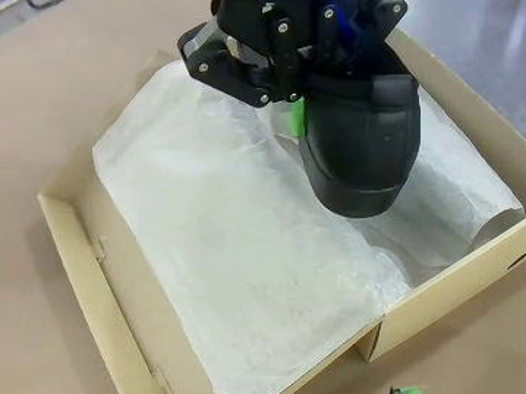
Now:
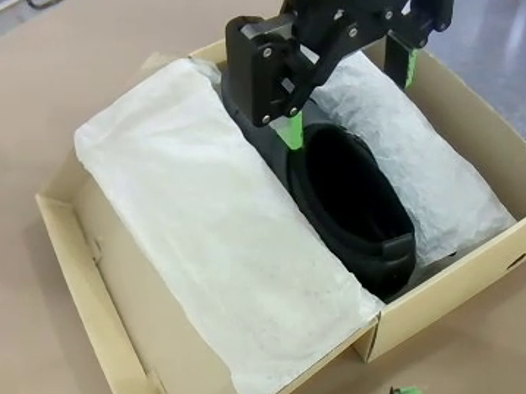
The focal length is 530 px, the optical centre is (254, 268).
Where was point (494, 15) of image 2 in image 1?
[494, 15]
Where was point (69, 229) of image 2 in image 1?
[70, 229]
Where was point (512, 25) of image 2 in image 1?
[512, 25]
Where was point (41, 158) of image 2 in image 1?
[42, 158]
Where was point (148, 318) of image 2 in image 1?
[149, 318]
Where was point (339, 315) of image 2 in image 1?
[340, 316]
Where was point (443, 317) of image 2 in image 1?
[444, 317]
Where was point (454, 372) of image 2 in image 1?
[455, 372]
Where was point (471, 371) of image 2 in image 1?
[471, 371]
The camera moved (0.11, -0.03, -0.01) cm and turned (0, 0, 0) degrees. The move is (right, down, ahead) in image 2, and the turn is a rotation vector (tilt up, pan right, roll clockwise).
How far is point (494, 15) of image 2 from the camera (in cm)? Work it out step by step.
Same point in image 1: (494, 15)
Lens distortion: too large to triangulate
Depth by eye ~ 204.8 cm
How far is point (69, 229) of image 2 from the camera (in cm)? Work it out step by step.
Same point in image 1: (70, 229)
Lens distortion: too large to triangulate
Depth by eye ~ 54.4 cm
